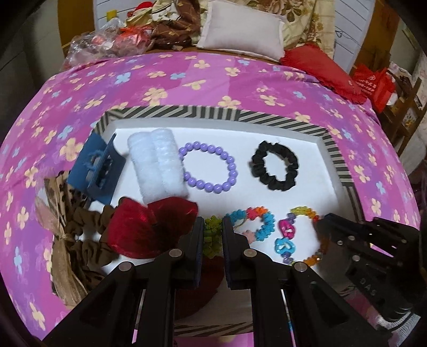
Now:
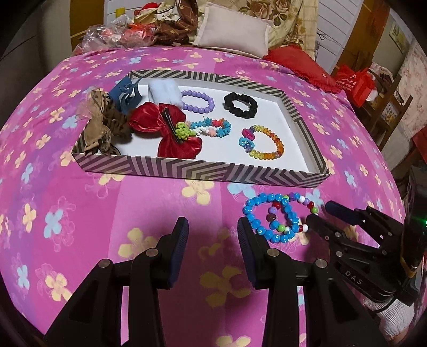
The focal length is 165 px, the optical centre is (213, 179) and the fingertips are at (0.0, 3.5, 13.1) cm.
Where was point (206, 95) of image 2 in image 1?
[224, 151]
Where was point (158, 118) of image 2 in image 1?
[148, 237]
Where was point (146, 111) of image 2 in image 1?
[127, 227]
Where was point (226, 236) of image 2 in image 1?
out of view
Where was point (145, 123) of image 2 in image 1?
[131, 251]
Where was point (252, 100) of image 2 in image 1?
[290, 154]
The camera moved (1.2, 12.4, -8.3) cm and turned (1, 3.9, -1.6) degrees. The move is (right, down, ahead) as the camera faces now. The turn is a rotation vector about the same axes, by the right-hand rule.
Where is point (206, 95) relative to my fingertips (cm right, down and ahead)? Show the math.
Match in image 1: (224, 151)
Lens distortion: too large to triangulate
Depth by eye ≈ 27.4 cm
Right of the camera ≈ -1.3 cm
Down from the camera ≈ -15.4 cm
From the fingertips = (right, down, depth) - fingertips = (-1.3, -15.4, 27.4) - (0.0, 3.5, 13.1) = (-1.3, -18.9, 14.3) cm
Between the fingers? no
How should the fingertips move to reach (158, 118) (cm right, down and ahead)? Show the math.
Match in image 1: (148, 237)
Lens distortion: too large to triangulate
Depth by eye ≈ 19.4 cm
Right of the camera ≈ -7.1 cm
Down from the camera ≈ -7.9 cm
From the fingertips = (right, down, depth) - fingertips = (-7.1, -7.9, 19.4) - (0.0, 3.5, 13.1) = (-7.1, -11.4, 6.3) cm
Between the fingers? no
